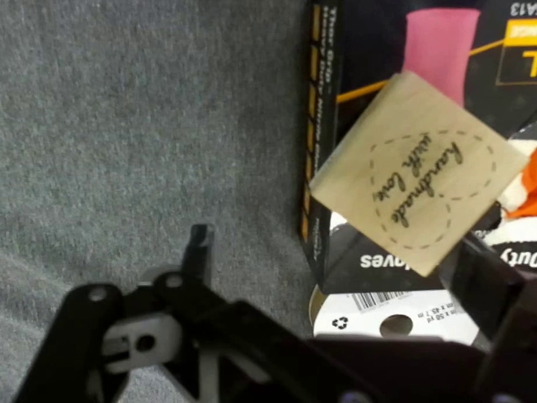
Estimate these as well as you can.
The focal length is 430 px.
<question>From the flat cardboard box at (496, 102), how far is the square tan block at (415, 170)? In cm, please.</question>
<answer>approximately 4.3 centimetres</answer>
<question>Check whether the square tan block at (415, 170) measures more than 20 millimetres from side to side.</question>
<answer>yep</answer>
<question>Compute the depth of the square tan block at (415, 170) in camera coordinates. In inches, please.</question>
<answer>approximately 6.1 inches</answer>
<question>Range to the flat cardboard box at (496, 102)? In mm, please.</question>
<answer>approximately 162 millimetres</answer>
